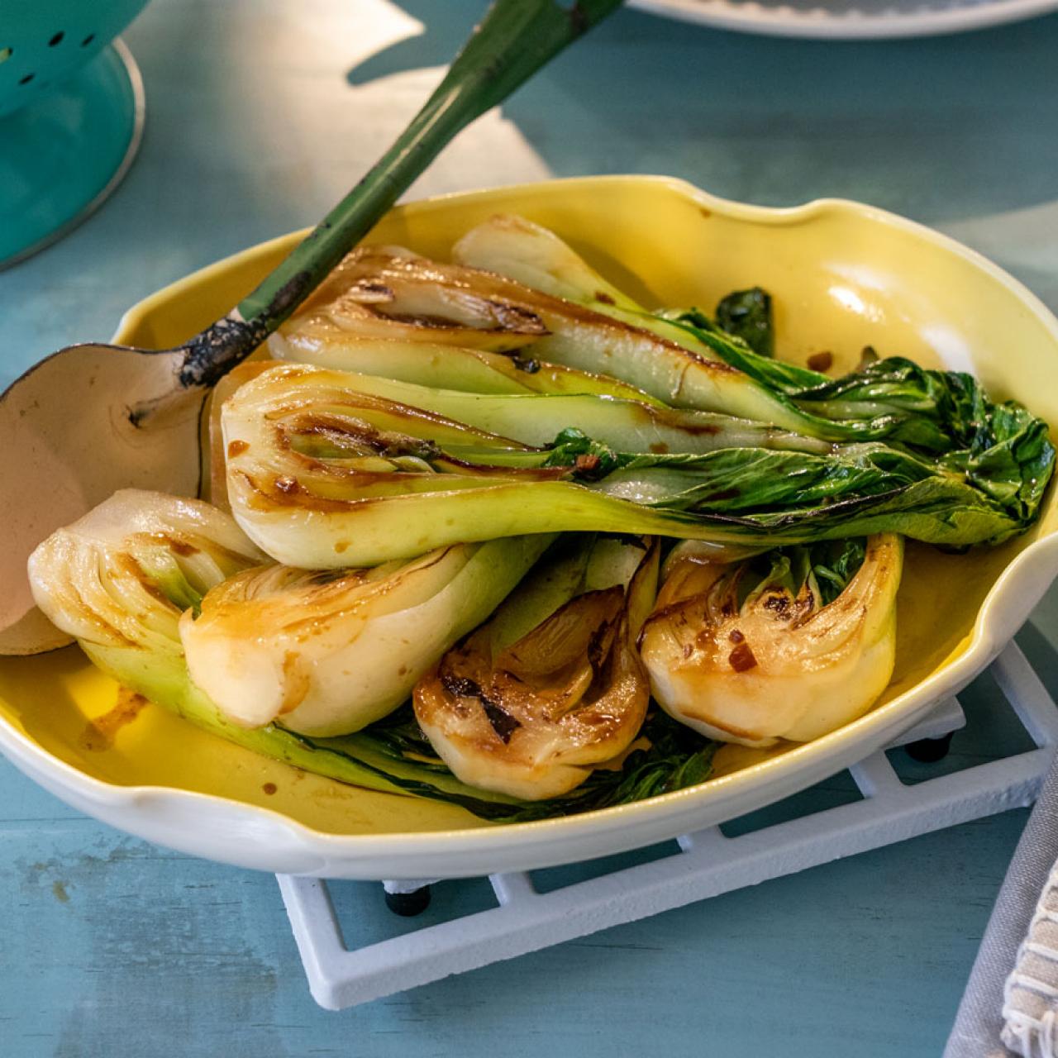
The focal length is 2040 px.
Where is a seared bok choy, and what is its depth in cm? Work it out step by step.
Pixel: (502, 484)
Opposite edges: (229, 465), (1035, 503)
Span in the image = √((1035 - 229)² + (503 - 465)²) = 807 px
Physical span ≈ 18.3 cm
Depth = focal length × physical span / span in the image = 2040 × 18.3 / 807 = 46.3 cm
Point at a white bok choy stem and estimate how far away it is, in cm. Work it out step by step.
Pixel: (144, 645)
Opposite edges: (59, 531), (521, 815)
Span in the image = √((521 - 59)² + (815 - 531)²) = 542 px
Physical span ≈ 12.2 cm
Depth = focal length × physical span / span in the image = 2040 × 12.2 / 542 = 45.9 cm
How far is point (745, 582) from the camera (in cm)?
47.3
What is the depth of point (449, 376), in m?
0.500
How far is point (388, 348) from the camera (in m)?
0.497
